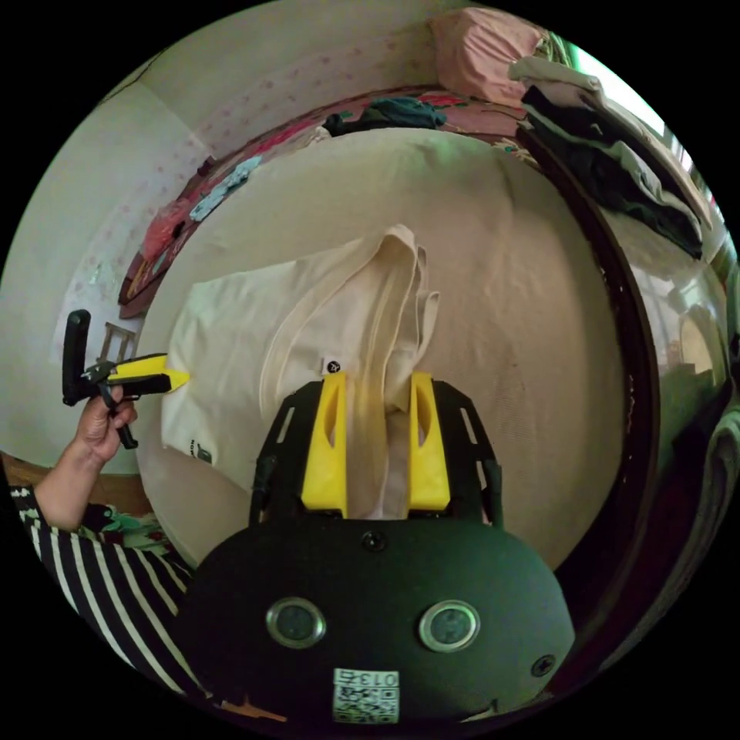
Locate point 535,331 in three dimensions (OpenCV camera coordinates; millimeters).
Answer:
(138, -38, 150)

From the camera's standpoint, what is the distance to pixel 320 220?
0.824ft

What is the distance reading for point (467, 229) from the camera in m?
0.185

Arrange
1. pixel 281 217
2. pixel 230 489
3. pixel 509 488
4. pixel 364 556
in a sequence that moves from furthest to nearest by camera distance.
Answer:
1. pixel 281 217
2. pixel 230 489
3. pixel 509 488
4. pixel 364 556

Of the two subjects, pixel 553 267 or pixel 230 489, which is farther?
pixel 230 489

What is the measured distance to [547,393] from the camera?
13.9 cm

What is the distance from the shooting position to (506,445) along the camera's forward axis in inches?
5.57

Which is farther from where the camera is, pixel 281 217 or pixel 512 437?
pixel 281 217

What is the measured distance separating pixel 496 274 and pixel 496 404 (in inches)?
4.70

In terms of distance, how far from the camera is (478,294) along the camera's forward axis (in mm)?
170

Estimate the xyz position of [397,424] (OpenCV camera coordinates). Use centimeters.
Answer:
(1.9, 3.5, 16.1)

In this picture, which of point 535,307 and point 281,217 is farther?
point 281,217

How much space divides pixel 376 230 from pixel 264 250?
0.584 feet

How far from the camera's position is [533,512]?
123 millimetres

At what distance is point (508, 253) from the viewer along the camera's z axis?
16.8 cm

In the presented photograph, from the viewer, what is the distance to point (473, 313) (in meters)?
0.169

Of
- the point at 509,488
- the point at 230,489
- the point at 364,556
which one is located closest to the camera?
the point at 364,556

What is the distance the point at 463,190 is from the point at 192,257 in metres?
0.594

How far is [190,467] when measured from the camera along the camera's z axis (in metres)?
0.228

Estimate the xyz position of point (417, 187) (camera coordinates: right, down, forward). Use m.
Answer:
(0.060, -0.249, 0.218)

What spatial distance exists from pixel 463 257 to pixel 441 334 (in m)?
0.087

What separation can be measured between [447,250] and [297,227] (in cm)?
21.8

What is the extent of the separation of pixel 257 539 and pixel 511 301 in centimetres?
22.2
